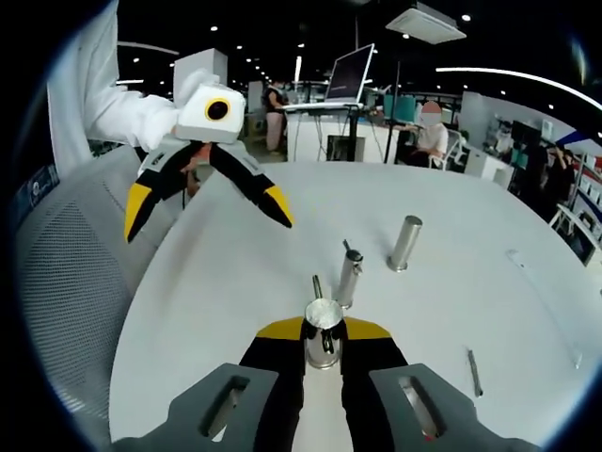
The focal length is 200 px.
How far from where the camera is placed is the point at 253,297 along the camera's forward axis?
7.03 inches

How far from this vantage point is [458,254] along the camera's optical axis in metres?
0.234

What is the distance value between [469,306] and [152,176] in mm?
344

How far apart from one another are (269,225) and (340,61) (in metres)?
0.840

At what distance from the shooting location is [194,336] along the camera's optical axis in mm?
135

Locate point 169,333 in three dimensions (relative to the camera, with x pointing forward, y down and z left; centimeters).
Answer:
(13.0, 9.5, 13.1)

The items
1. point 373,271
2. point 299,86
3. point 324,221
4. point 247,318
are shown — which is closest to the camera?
point 247,318

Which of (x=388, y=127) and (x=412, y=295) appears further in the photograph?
(x=388, y=127)

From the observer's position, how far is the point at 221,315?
157 mm

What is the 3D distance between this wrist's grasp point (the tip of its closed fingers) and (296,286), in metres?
0.070

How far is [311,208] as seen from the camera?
32.0 centimetres

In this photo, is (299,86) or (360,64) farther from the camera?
(299,86)

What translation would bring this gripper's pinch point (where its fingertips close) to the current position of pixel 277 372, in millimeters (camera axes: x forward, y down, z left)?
(-66, -9, 17)

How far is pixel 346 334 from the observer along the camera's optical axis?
8.8cm

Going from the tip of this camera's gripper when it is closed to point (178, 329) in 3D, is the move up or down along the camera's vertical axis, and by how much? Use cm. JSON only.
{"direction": "down", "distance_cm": 2.9}

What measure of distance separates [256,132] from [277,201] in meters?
4.734

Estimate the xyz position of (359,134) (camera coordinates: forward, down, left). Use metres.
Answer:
(1.831, -0.980, -0.483)

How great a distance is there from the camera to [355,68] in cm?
53.0

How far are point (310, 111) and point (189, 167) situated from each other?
1.684 ft

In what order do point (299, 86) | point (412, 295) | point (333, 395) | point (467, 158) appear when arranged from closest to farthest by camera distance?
point (333, 395) < point (412, 295) < point (467, 158) < point (299, 86)

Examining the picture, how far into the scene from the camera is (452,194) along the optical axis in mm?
427

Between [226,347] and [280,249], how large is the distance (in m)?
0.133

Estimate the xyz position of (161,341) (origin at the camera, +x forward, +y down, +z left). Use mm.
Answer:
(122, 101, 137)

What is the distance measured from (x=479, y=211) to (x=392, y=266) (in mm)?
359

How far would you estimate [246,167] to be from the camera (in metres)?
0.209

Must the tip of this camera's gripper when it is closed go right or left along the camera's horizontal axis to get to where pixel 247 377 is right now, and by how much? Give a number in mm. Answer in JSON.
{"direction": "left", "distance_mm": 27}

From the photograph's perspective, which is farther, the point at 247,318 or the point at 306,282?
the point at 306,282
